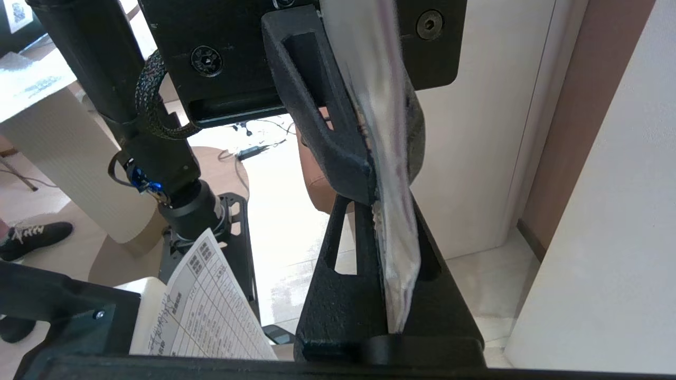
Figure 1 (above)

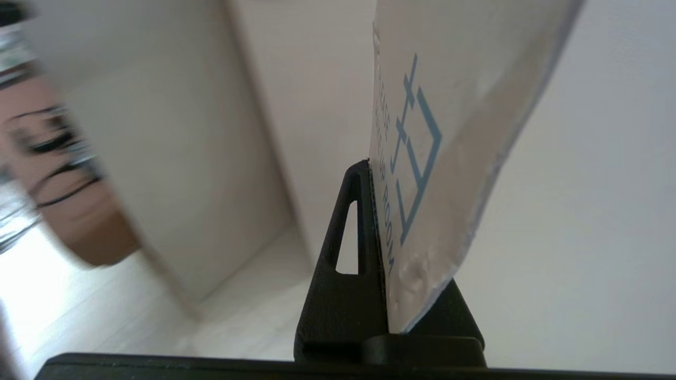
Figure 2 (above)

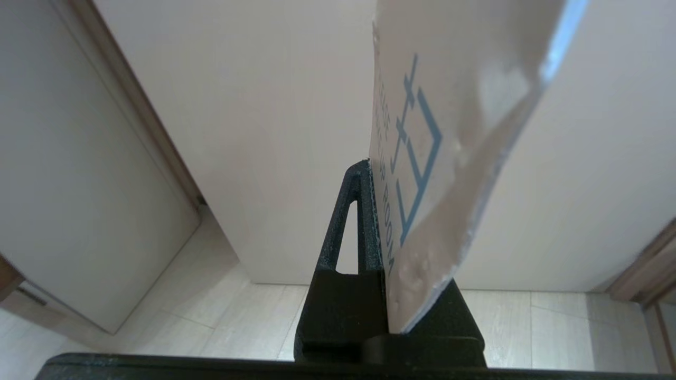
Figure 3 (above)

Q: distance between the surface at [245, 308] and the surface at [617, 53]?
0.919 m.

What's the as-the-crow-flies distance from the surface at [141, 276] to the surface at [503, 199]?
0.980 m.

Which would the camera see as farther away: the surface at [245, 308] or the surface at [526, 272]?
The surface at [245, 308].

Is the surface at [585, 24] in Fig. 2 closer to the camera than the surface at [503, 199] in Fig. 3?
Yep.

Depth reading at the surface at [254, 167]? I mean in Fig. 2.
0.993 m.

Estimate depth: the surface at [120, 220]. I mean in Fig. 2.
0.771 m.

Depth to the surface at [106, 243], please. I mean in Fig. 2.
0.771 m.

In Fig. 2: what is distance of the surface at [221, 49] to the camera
0.769 m.

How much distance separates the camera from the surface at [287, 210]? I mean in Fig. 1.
1.350 m.

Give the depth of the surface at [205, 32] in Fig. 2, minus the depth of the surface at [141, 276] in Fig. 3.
-0.271 m.

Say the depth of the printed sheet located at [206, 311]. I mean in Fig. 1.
0.309 m.

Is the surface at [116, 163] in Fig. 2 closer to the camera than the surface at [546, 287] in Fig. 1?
Nope.

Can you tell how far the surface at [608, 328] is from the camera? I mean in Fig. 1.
0.436 m.

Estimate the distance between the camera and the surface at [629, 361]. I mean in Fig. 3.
0.732 m.

